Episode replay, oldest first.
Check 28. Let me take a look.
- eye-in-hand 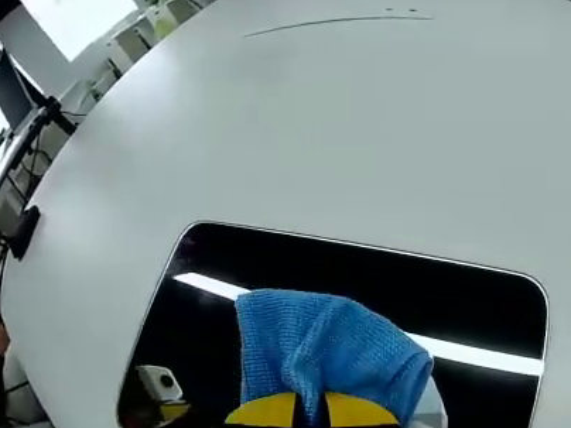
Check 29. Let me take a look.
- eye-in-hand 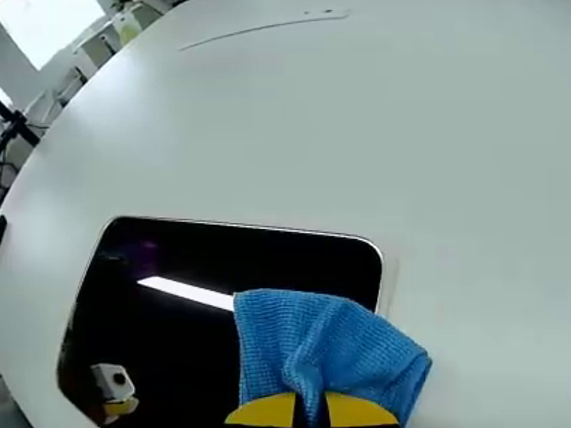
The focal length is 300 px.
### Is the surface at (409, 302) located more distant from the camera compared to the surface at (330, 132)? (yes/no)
no

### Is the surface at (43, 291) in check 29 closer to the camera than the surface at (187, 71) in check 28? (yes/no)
yes

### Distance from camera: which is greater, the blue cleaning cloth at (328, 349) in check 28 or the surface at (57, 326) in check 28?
the surface at (57, 326) in check 28

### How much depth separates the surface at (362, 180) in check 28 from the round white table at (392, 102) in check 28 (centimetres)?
3.5 centimetres

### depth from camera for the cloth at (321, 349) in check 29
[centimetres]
10.5 centimetres

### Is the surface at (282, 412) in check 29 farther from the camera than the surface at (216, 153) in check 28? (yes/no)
no

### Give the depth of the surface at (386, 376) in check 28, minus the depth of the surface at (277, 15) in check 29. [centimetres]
-31.7 centimetres

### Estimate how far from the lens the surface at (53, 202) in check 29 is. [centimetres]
31.8 centimetres

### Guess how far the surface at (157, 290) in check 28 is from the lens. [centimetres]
19.1 centimetres

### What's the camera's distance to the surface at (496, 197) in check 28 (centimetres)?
14.5 centimetres

